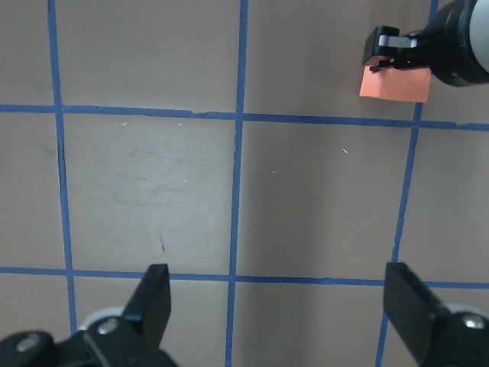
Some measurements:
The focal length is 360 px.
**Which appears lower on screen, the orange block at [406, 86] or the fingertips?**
The fingertips.

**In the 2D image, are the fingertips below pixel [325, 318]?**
No.

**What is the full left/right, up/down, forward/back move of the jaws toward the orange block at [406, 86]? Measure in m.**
0.163 m to the right, 0.095 m up, 0.285 m forward.

